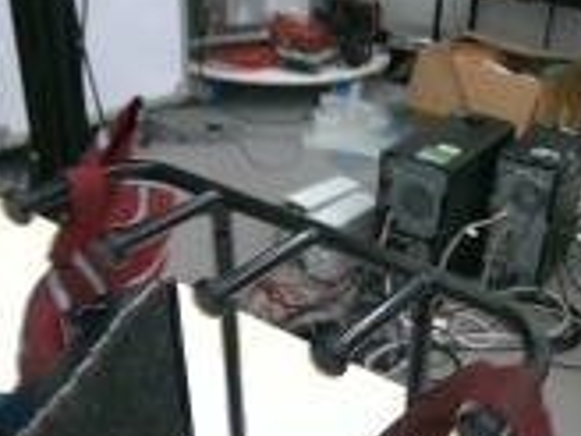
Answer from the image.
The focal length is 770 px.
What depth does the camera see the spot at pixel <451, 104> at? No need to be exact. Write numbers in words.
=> Two hundred sixty-two centimetres
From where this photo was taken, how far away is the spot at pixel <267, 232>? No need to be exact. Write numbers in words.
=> Two hundred thirteen centimetres
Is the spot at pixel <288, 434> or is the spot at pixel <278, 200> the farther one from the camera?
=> The spot at pixel <278, 200>
